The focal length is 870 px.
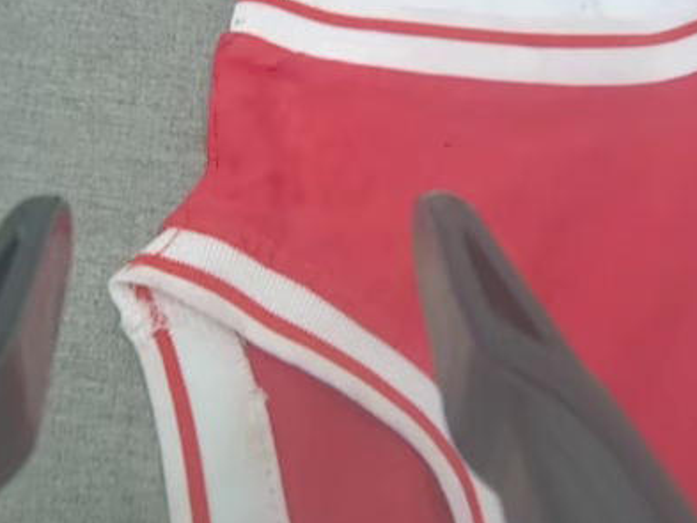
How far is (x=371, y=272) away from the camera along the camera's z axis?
0.209 metres

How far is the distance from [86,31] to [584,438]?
0.613 ft

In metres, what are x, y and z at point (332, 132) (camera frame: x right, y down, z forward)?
(-0.004, -0.034, 0.221)

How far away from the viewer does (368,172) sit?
0.719 ft

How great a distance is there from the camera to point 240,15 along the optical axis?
0.735 ft

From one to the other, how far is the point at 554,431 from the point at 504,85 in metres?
0.177

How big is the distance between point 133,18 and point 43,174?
0.175ft

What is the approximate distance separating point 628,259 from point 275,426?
0.332 feet

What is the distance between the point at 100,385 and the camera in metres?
0.183

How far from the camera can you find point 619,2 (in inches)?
9.85

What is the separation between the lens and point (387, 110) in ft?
0.744

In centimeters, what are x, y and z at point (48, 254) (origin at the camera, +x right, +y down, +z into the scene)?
(-3.2, -0.1, 9.1)

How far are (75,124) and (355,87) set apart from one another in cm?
7.3

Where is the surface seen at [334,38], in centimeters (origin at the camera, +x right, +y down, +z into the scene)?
(-0.4, -6.0, 22.7)

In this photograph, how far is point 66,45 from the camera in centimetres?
21.5

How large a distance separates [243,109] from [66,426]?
88mm

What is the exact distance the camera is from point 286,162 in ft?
0.704

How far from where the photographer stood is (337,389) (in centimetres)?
19.5
